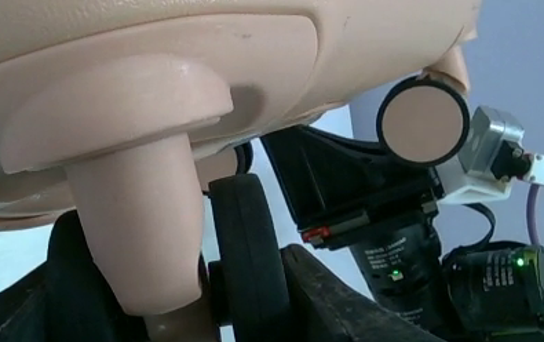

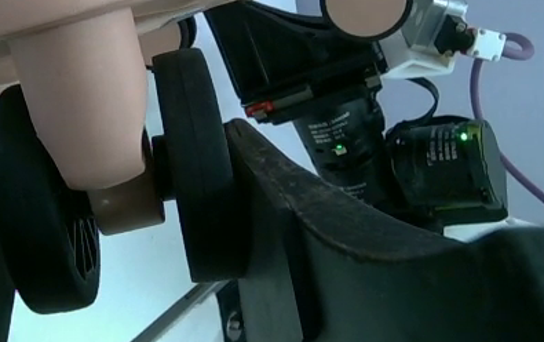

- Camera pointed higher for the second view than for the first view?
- no
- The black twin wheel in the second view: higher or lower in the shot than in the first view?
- higher
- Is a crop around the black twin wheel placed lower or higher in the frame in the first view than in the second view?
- lower
